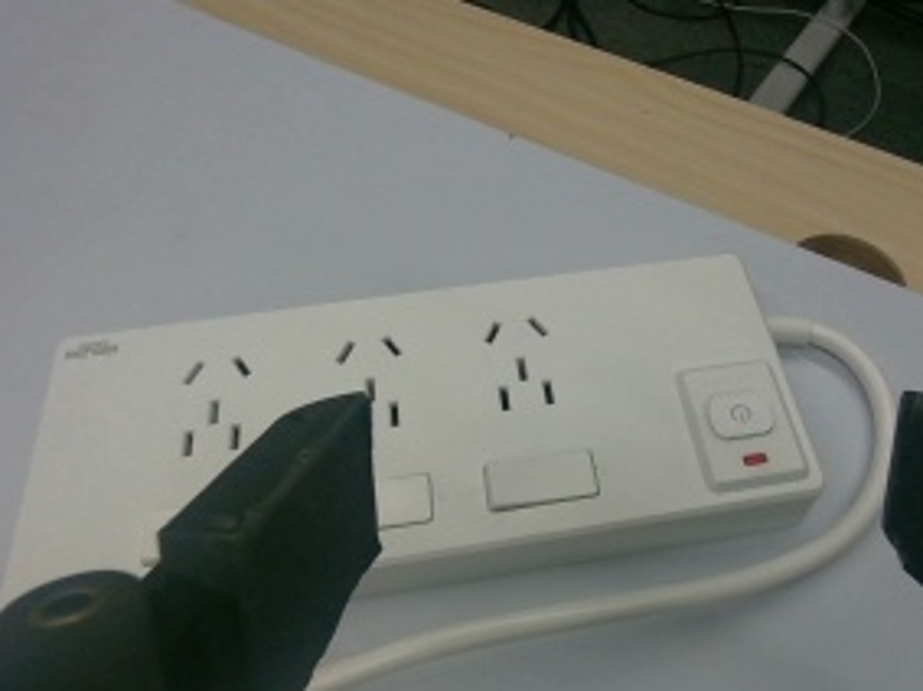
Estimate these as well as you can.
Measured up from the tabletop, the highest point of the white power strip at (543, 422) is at 2.7 cm.
